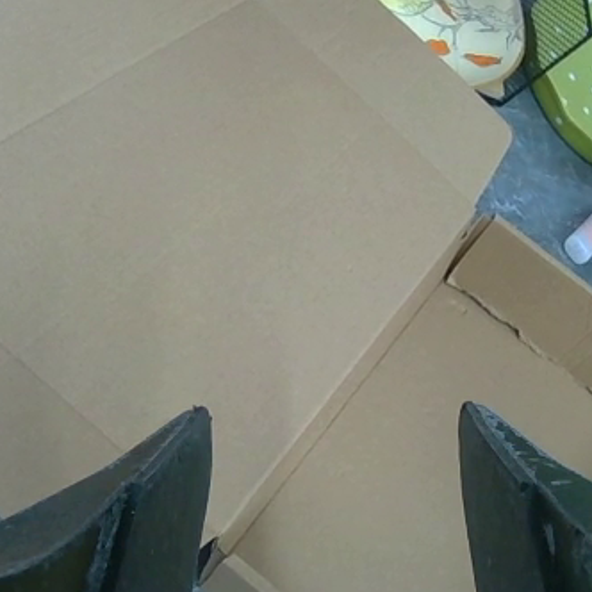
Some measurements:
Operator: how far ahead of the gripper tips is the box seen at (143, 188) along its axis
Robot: 6.9 in
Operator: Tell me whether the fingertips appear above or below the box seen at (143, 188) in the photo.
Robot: below
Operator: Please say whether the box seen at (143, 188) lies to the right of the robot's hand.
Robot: no
